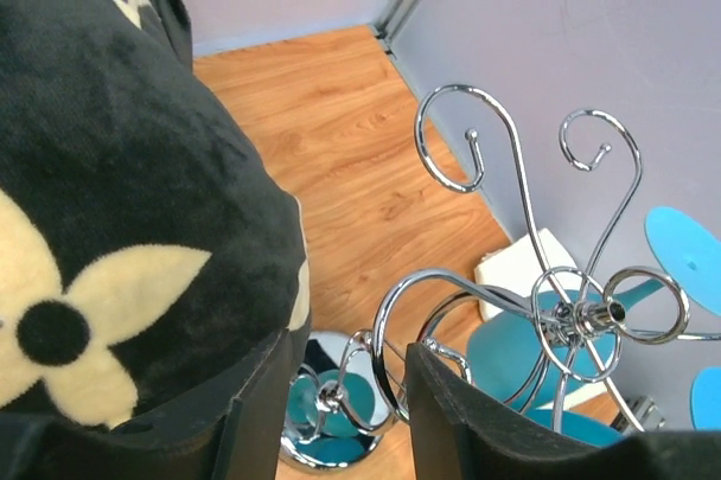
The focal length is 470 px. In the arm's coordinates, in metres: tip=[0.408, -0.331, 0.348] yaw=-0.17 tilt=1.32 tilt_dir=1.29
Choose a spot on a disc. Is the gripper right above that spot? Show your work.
Disc: at (688, 251)
Where the gripper would land: (198, 440)
Offset right in the picture ≈ 0.209 m
Offset up in the picture ≈ 0.087 m
Picture right, in the arm's axes = (cos(yaw), sin(yaw)) = (cos(-0.17), sin(-0.17)) = (0.986, -0.169)
Picture up, in the arm's axes = (-sin(yaw), cos(yaw)) = (0.169, 0.986)
Move = offset right · picture right + offset up · picture up = 0.209 · (0.986, -0.169) + 0.087 · (0.169, 0.986) = (0.221, 0.050) m
New position = tip + move = (0.408, -0.331) + (0.221, 0.050) = (0.629, -0.281) m
Distance to move = √(0.221² + 0.050²) = 0.227 m
Lined up (within 0.02 m)? 0.227 ≥ 0.02, so no
